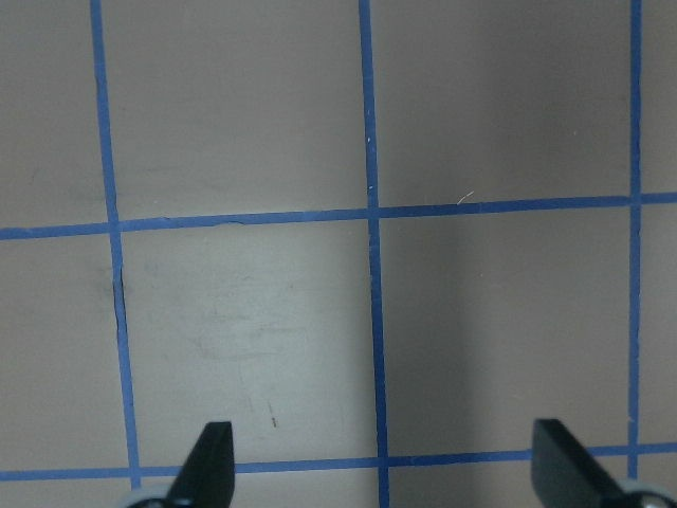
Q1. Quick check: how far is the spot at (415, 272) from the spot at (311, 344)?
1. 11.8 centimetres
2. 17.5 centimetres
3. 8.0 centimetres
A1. 1

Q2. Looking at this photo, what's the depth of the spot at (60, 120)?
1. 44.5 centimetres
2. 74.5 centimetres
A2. 1

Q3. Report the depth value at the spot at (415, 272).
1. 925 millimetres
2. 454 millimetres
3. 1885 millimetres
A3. 2

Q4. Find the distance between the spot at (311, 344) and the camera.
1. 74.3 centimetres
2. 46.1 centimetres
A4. 2

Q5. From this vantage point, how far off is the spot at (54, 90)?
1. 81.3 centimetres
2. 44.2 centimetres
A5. 2

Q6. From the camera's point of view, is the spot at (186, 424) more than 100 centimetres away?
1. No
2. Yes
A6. 1

